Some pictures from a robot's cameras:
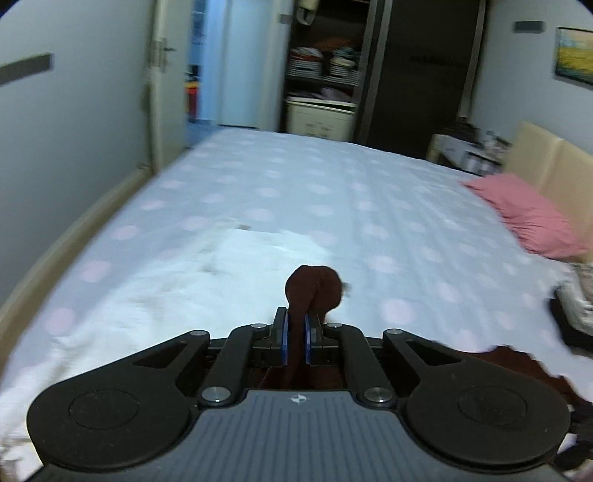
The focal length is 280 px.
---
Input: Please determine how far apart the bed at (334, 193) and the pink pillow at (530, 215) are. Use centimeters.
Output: 94 centimetres
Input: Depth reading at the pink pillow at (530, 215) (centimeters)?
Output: 93 centimetres
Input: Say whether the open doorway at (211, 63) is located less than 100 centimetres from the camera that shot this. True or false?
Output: False
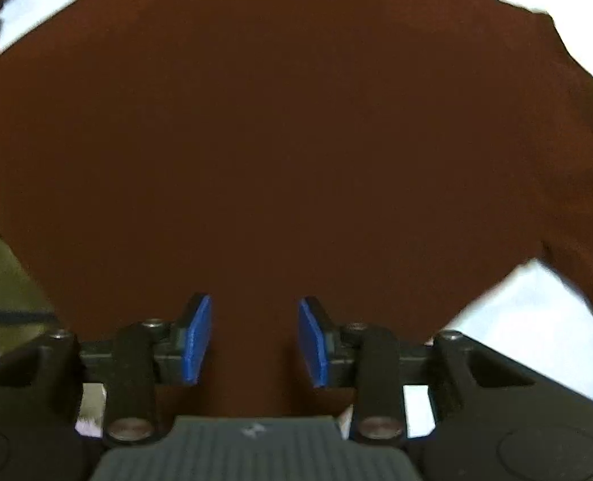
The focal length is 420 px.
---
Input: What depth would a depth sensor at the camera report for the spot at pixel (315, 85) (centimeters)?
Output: 26 centimetres
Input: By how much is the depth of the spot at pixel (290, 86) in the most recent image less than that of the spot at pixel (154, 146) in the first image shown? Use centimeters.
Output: 144 centimetres
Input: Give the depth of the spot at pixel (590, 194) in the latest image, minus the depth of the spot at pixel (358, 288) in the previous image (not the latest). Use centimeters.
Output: -34 centimetres
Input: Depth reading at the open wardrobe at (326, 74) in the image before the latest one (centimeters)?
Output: 215 centimetres
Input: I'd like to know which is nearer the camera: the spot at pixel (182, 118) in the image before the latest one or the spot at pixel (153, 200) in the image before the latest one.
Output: The spot at pixel (153, 200) in the image before the latest one
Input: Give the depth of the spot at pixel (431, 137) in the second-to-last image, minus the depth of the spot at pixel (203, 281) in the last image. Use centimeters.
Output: 199 centimetres
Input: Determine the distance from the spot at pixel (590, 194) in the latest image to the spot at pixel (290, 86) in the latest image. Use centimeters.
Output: 22 centimetres
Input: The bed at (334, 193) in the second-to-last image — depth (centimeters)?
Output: 94 centimetres
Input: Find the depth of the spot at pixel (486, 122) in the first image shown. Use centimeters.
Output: 181 centimetres
